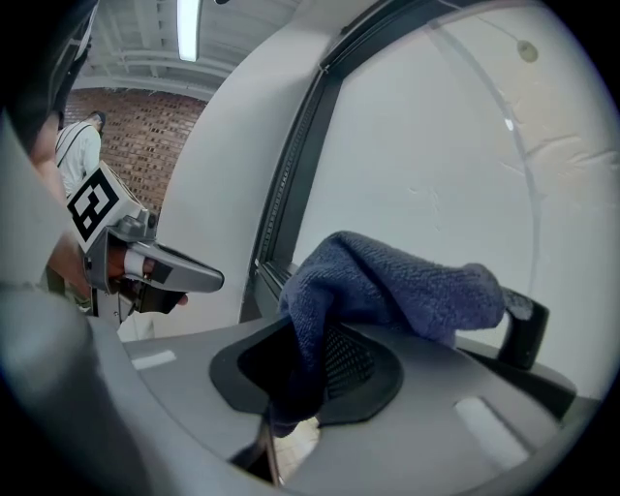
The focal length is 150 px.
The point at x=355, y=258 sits 3.3 in from the camera.
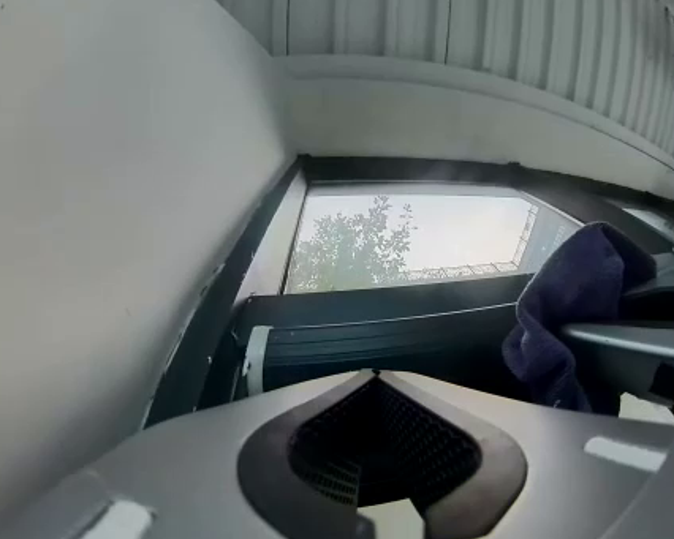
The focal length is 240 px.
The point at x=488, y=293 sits 7.5 in from the camera.
